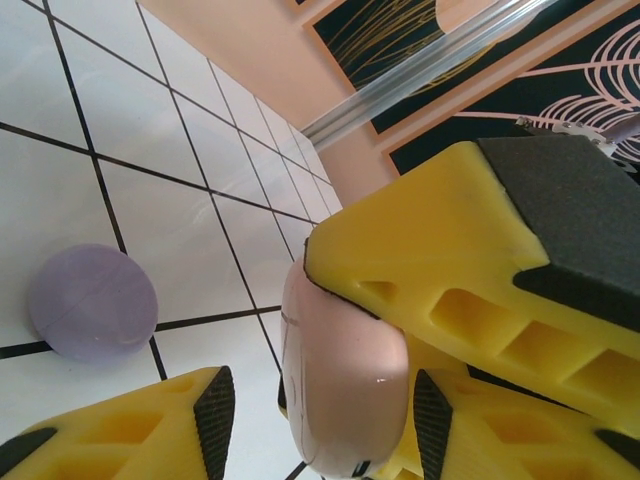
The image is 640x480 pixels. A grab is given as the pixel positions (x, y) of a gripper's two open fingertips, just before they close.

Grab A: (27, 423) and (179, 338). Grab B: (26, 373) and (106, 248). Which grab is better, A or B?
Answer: B

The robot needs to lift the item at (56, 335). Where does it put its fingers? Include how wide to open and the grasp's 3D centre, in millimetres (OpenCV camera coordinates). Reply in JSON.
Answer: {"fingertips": [[32, 236], [140, 379]], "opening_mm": 72, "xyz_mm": [-93, 28, 159]}

